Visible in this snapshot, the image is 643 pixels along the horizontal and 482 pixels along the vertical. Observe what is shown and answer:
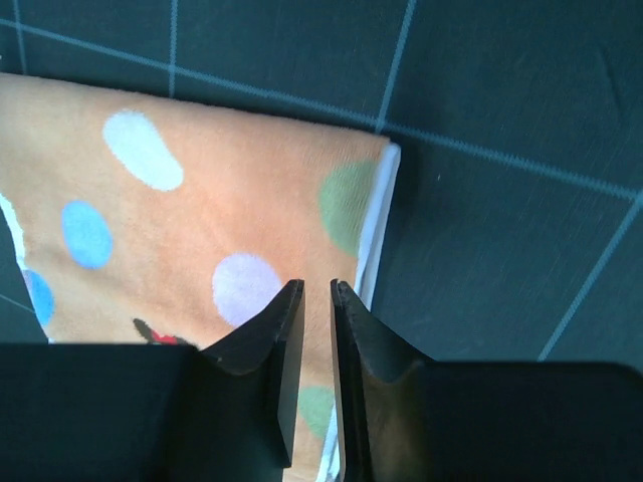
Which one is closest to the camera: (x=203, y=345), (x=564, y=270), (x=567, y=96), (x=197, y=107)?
(x=567, y=96)

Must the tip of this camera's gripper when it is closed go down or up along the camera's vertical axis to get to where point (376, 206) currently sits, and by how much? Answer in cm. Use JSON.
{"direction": "up", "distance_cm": 3.3}

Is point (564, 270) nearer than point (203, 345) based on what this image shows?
Yes

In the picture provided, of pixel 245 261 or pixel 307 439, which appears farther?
pixel 307 439

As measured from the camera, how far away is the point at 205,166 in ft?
0.648

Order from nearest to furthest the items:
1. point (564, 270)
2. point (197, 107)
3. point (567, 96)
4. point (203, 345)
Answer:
point (567, 96)
point (564, 270)
point (197, 107)
point (203, 345)

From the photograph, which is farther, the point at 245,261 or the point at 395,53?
the point at 245,261

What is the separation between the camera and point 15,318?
0.336 metres

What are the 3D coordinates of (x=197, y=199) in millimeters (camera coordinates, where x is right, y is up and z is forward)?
(-67, 22, 210)

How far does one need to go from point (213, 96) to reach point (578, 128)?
0.160 m

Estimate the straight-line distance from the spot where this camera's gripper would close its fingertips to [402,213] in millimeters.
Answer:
59

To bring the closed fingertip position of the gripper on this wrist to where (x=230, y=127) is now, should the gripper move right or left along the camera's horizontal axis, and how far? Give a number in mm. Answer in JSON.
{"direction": "left", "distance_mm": 40}

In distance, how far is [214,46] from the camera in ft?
0.602

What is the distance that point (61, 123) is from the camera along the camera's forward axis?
0.709ft

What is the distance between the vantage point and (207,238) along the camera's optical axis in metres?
0.218

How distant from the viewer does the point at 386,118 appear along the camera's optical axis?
0.169m

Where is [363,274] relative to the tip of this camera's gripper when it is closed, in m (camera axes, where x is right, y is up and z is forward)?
(0.022, 0.002, 0.038)

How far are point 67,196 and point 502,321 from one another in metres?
0.260

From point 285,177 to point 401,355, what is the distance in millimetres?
122

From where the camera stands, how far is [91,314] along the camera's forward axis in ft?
0.906

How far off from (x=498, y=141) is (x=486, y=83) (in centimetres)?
2.3

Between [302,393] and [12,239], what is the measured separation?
25.0 centimetres

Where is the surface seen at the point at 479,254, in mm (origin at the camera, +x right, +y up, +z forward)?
(70, -6, 176)

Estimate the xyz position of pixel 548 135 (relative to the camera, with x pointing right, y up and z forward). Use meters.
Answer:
(0.087, 0.041, 0.150)

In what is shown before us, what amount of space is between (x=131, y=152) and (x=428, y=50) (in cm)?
15.7

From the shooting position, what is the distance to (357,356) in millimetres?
77

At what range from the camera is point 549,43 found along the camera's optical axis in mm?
139
